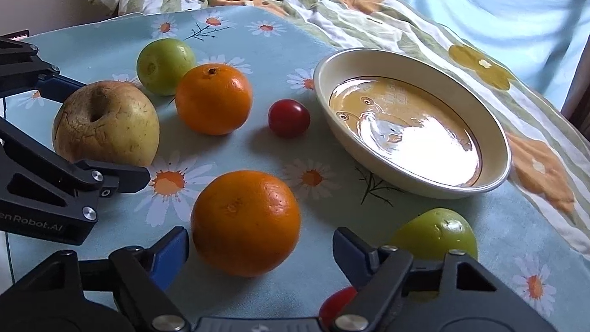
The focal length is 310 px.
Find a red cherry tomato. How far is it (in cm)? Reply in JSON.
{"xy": [289, 118], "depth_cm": 23.9}
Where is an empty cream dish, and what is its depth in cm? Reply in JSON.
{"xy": [499, 169], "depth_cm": 20.6}
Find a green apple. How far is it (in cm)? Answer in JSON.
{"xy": [165, 66], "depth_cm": 24.9}
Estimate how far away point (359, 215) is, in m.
0.20
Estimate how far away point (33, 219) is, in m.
0.10
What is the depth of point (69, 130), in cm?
16.0
